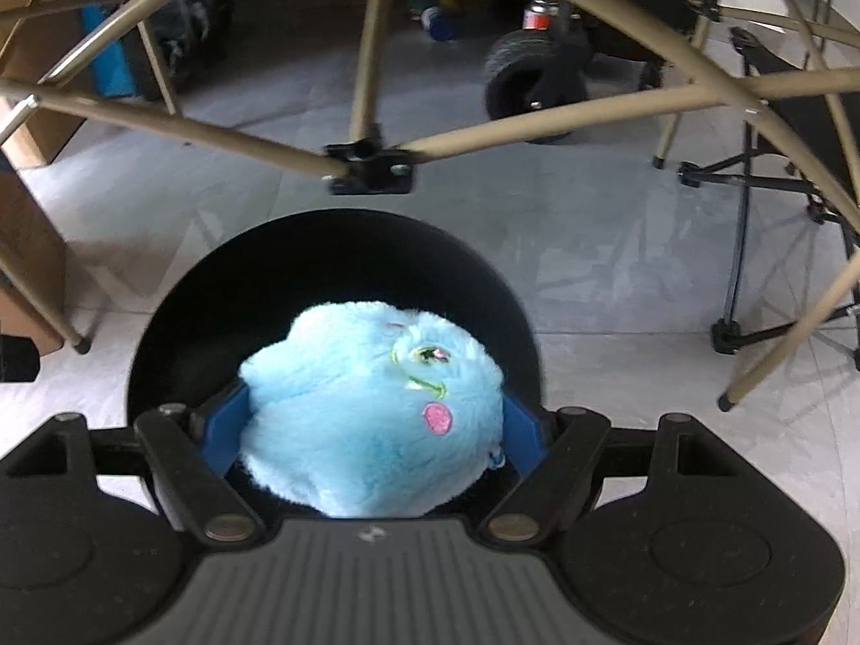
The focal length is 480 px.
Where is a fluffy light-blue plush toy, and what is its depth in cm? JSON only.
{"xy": [378, 405], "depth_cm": 11.2}
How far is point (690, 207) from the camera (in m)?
0.650
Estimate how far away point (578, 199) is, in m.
0.668
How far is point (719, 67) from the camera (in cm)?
17.0
